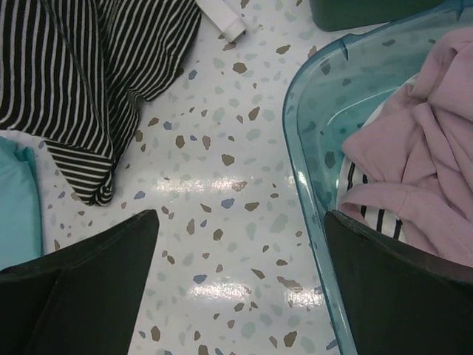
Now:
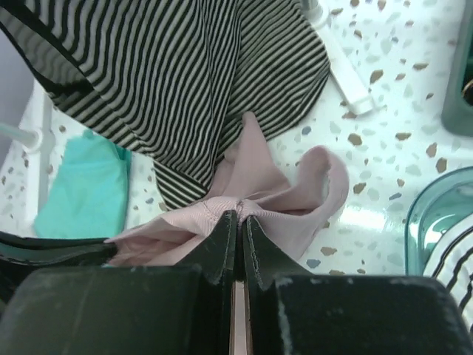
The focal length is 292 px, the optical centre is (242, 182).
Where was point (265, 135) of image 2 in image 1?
[155, 92]
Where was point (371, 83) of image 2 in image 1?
[242, 7]
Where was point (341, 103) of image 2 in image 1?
[219, 37]
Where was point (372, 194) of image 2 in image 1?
[268, 115]
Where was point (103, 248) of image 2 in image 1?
moved
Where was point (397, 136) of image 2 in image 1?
[278, 51]
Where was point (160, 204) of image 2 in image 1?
[72, 194]
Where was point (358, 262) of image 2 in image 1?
[270, 187]
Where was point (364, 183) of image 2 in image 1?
[258, 107]
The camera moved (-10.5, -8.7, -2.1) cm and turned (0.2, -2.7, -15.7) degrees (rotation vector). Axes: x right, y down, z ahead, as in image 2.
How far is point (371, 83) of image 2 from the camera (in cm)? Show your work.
Match in image 1: (242, 7)
Lens distortion: small
Without the rotation = (242, 7) rotated by (-0.2, 2.7, 15.7) degrees = (303, 16)
Disparity in x = 303 - 371 = -68 px
Pixels from centre = 303 - 242 = 61 px
Depth = (focal length * move right - pixels from centre * move ahead) / disparity = (292 * (-10.5) - 61 * (-2.1)) / (-68) = (-3066 - (-128.1)) / (-68) = -2937.9 / (-68) = 43.2 cm
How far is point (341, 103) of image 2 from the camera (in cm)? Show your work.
Match in image 1: (219, 37)
Lens distortion: small
Without the rotation = (219, 37) rotated by (-0.2, 2.7, 15.7) degrees = (273, 39)
Disparity in x = 273 - 341 = -68 px
Pixels from centre = 273 - 242 = 31 px
Depth = (focal length * move right - pixels from centre * move ahead) / disparity = (292 * (-10.5) - 31 * (-2.1)) / (-68) = (-3066 - (-65.1)) / (-68) = -3000.9 / (-68) = 44.1 cm
